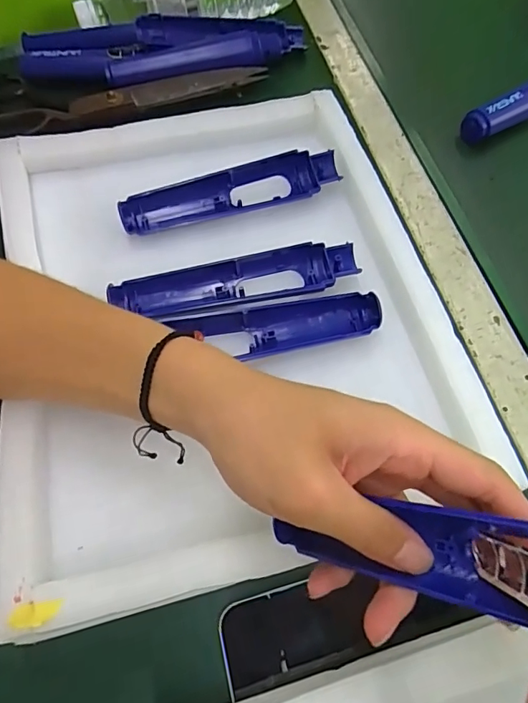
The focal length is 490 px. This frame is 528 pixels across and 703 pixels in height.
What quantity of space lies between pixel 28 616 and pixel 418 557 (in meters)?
0.187

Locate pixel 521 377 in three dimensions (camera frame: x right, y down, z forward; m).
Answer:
(0.187, 0.019, 0.349)

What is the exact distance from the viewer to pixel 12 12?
0.442 metres

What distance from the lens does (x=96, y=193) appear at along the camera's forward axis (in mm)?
419

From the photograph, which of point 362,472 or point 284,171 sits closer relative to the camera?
point 362,472

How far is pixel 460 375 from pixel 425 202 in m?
0.183

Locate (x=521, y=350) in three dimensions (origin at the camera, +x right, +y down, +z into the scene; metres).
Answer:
(0.193, -0.001, 0.360)

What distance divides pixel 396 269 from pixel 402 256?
0.010 meters

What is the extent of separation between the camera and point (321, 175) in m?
0.390

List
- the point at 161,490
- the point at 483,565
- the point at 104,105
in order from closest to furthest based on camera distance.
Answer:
1. the point at 483,565
2. the point at 161,490
3. the point at 104,105

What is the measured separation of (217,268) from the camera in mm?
351

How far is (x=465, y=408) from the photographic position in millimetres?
312

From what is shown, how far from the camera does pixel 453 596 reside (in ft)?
0.650

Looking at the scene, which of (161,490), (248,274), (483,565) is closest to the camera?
(483,565)

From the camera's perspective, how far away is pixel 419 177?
0.435 meters

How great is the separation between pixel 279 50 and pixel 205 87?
0.305 ft

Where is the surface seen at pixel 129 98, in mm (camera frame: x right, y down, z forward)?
(-127, -239, 457)

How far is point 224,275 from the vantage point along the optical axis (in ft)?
1.163

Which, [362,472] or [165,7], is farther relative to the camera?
[165,7]

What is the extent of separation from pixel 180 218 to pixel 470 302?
0.237 m

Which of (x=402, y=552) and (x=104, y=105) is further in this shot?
(x=104, y=105)

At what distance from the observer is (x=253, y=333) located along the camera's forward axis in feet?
1.102

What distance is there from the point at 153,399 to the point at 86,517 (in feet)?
0.342
